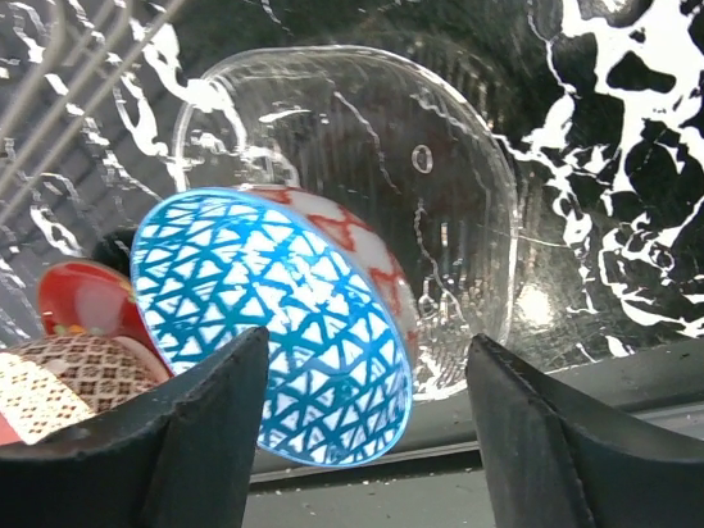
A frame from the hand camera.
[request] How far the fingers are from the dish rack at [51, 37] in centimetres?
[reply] approximately 21.9 centimeters
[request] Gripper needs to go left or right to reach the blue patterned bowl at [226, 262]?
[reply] left
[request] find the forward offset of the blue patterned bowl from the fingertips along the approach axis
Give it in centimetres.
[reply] approximately 5.8 centimeters
